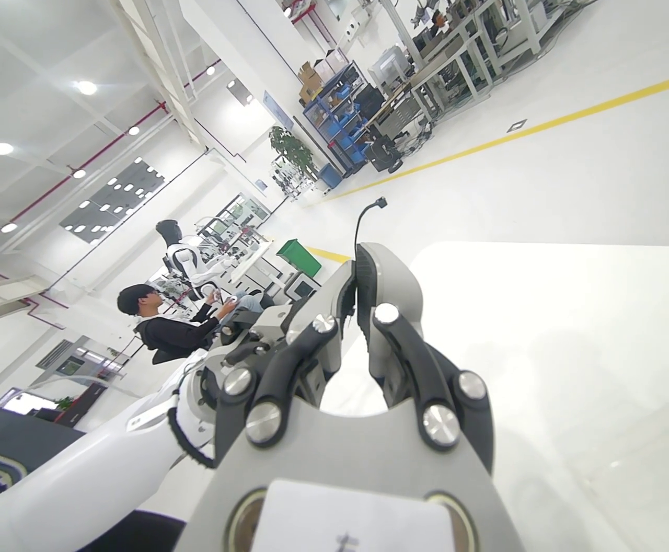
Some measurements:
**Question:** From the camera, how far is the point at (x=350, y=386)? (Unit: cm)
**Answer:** Depth: 40.3 centimetres.

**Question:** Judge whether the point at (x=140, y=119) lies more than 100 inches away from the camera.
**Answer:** yes

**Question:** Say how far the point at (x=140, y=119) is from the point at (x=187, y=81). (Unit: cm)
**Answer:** Best guess: 134.9 centimetres.

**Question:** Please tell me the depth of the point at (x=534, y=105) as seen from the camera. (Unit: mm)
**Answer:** Roughly 1985 millimetres from the viewpoint.

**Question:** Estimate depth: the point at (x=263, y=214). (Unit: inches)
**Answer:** Maybe 241.5 inches.

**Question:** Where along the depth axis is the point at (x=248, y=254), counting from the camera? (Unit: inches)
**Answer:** 113.8 inches or so.

